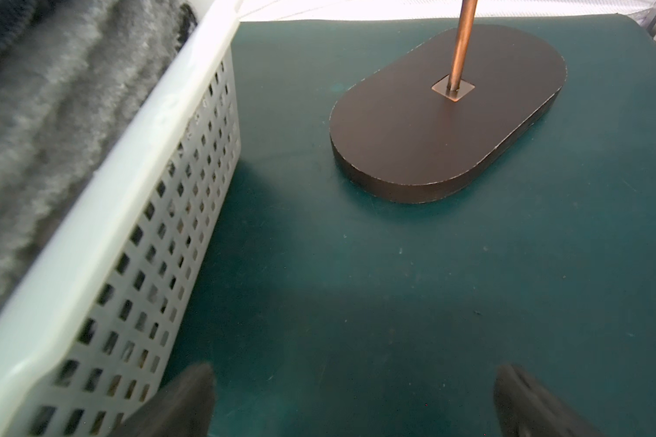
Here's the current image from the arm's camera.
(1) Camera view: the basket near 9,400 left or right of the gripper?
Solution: left
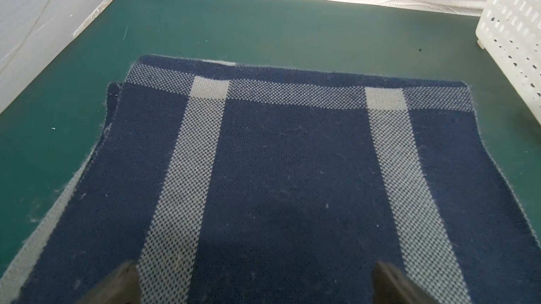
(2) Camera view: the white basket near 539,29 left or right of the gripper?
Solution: right
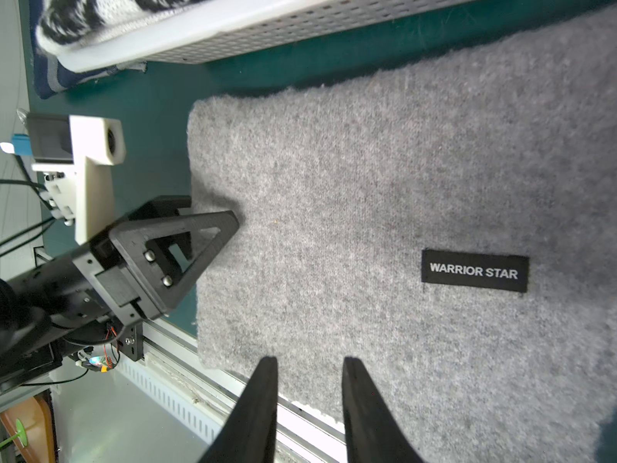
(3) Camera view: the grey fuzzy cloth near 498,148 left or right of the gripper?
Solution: right
